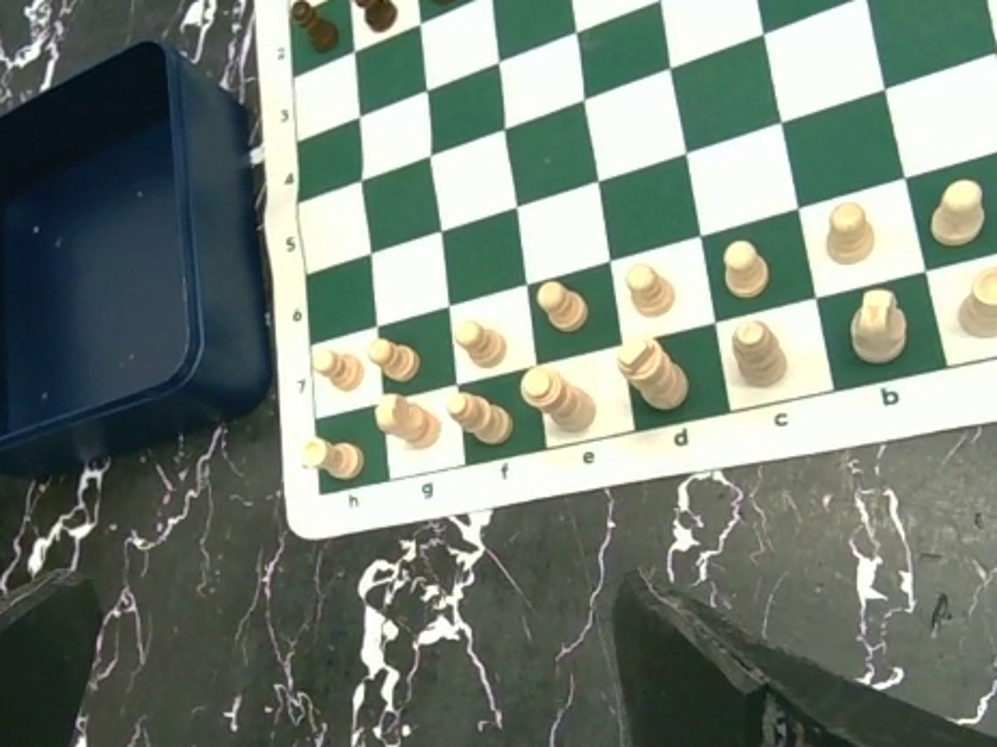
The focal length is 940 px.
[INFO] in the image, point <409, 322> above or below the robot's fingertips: Above.
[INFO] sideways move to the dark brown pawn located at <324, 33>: 0.024 m left.
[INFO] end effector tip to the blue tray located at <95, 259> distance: 0.440 m.
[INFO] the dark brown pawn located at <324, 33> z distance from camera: 0.467 m.
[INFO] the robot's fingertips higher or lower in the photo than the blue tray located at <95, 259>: Lower.
